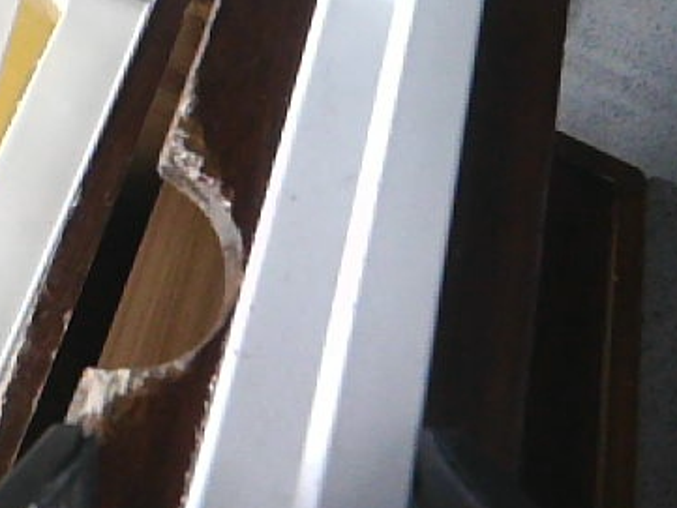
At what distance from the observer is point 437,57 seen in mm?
130

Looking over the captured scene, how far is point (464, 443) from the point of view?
3.93 inches

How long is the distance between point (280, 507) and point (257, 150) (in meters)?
0.06

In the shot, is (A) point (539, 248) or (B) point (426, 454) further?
(A) point (539, 248)

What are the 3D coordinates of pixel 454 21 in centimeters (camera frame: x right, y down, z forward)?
(1.6, -3.3, 13.3)

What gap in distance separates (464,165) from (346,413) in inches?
2.19

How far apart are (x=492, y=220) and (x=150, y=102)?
0.19 metres

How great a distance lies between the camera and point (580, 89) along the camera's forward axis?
48.2 centimetres

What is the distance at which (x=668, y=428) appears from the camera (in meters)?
0.33

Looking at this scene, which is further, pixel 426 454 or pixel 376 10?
pixel 376 10

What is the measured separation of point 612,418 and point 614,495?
2.6cm

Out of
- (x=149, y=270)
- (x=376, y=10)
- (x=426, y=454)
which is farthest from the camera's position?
(x=149, y=270)

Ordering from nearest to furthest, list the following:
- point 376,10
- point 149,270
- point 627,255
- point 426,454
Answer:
point 426,454, point 376,10, point 149,270, point 627,255

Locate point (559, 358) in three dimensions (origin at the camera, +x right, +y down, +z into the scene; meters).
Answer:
(0.075, 0.036, 0.328)

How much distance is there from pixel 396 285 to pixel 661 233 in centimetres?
28.5

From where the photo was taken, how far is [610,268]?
1.155 ft

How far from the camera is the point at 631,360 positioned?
339 mm

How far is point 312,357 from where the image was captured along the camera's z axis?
0.11m

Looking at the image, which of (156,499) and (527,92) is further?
(527,92)

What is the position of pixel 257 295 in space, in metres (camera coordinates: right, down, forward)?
(-0.010, 0.005, 0.109)

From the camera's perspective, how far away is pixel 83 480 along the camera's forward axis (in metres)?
0.10

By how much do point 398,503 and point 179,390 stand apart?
0.03 m

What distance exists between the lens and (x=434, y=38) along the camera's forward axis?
131 mm
